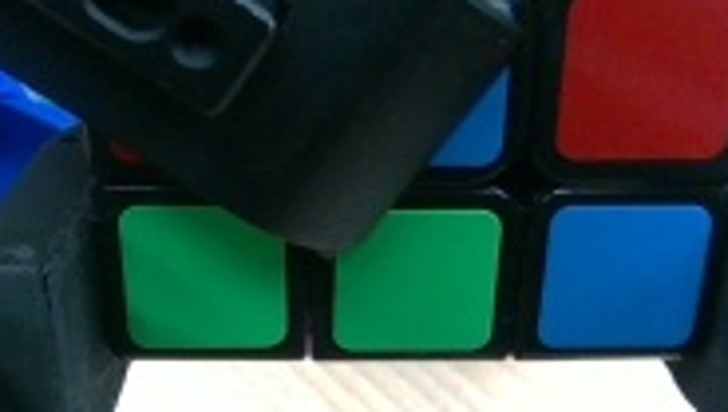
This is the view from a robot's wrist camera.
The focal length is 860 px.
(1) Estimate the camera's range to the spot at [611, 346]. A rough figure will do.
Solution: Its depth is about 8 cm.
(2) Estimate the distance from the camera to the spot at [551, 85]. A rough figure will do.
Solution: The camera is 7 cm from the spot at [551, 85].
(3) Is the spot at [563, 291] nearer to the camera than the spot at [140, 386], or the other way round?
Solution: The spot at [563, 291] is nearer the lens.
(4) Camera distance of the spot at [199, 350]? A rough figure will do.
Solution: 8 cm from the camera.
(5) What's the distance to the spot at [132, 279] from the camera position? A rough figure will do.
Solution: I'd say 8 cm.
